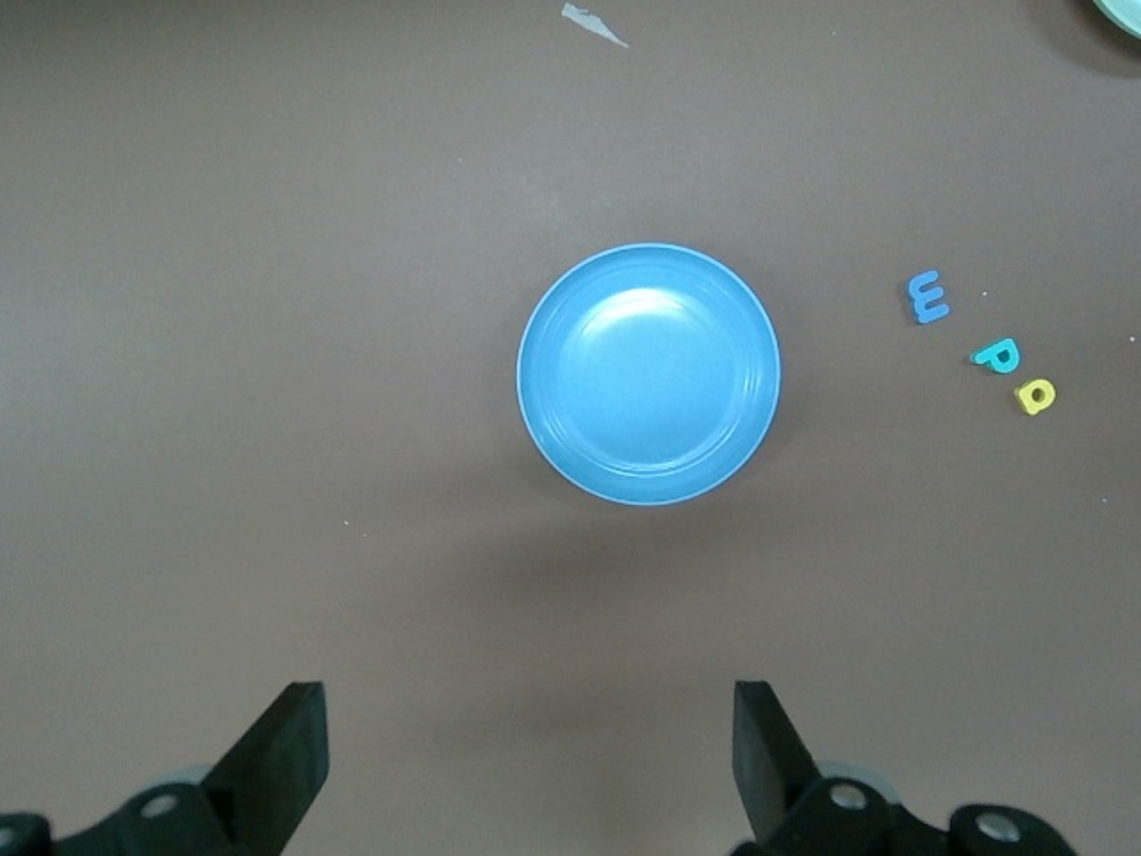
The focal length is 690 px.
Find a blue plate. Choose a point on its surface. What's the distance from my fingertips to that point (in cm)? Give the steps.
Where the fingertips would meet: at (532, 697), depth: about 16.4 cm
Blue plate: at (648, 352), depth: about 53.4 cm
Ahead = object depth - fingertip depth = 53.4 - 16.4 = 37.0 cm
Right of the fingertips: about 6.6 cm
Down from the fingertips: about -12.7 cm
Straight-line distance = sqrt(ahead^2 + right^2 + down^2) = sqrt(37.0^2 + 6.6^2 + (-12.7)^2) = 39.7 cm
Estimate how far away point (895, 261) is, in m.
0.524
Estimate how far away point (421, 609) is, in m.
0.583
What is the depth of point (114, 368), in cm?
55.3
